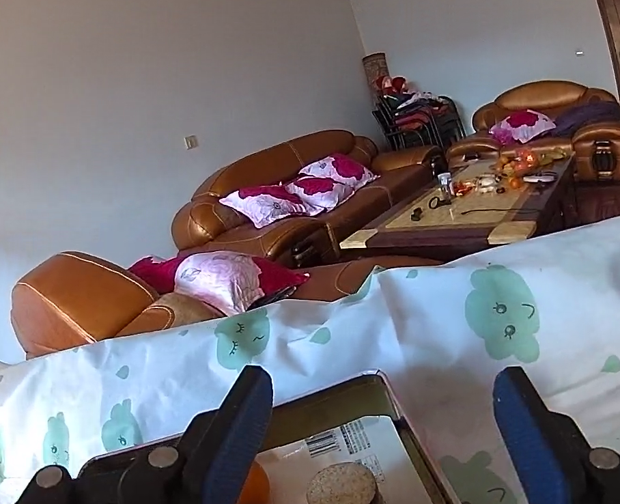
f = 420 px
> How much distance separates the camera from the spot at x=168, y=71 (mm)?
~2695 mm
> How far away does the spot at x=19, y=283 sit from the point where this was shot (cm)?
~125.0 cm
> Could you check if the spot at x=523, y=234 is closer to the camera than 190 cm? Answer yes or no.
Yes
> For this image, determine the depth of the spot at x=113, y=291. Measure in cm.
~117.4 cm
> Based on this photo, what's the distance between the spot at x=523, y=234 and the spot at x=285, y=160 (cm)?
~218.5 cm
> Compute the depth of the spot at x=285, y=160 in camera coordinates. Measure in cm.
~311.4 cm
